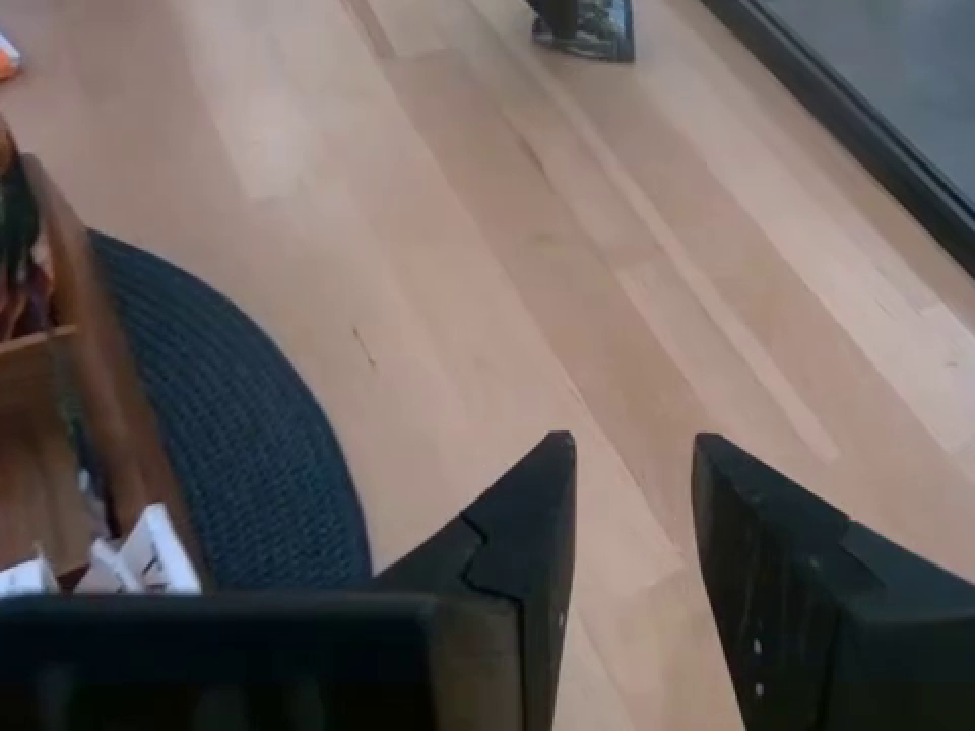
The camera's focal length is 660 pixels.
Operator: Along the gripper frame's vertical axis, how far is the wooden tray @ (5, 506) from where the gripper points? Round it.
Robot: Down: 6 centimeters
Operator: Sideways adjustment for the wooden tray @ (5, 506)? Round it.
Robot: Left: 20 centimeters
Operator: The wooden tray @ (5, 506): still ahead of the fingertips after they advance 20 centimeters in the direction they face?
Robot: No
